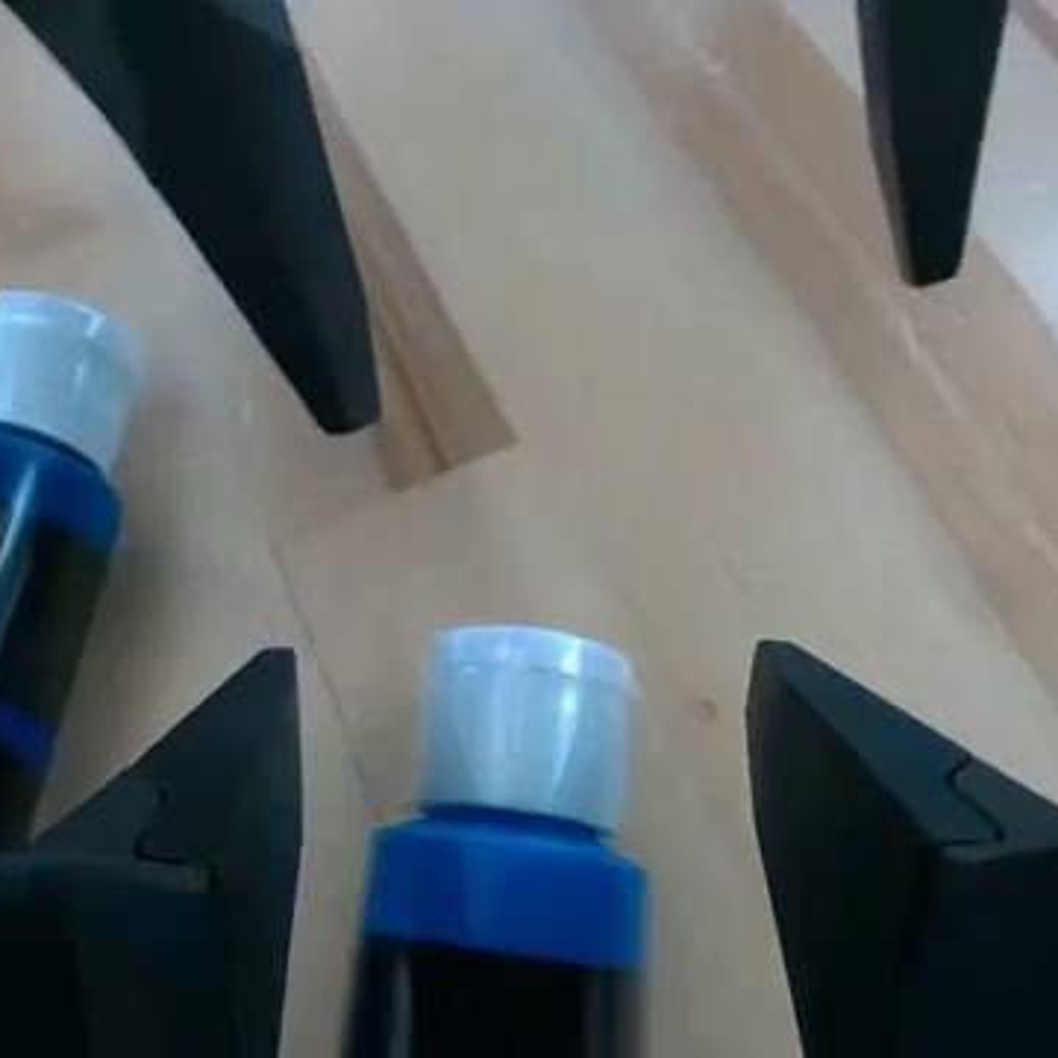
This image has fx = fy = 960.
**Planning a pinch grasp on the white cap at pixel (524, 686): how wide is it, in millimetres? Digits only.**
25

